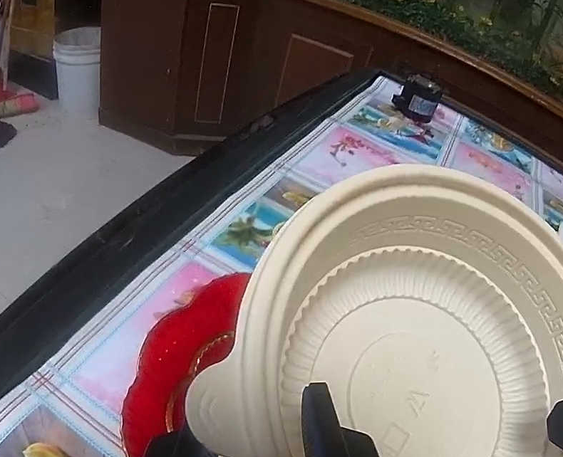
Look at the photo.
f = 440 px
real distance the spot at pixel column 531, row 58 to the scalloped red plate @ column 166, row 371: 142 cm
closer: the scalloped red plate @ column 166, row 371 or the spot at pixel column 326, row 427: The spot at pixel column 326, row 427
the cream plastic plate @ column 430, row 329 range from camera: 16 cm
closest to lens, the spot at pixel column 531, row 58 or the spot at pixel column 426, row 144: The spot at pixel column 426, row 144
the spot at pixel column 215, row 154 vs the spot at pixel column 207, row 308 farther: The spot at pixel column 215, row 154
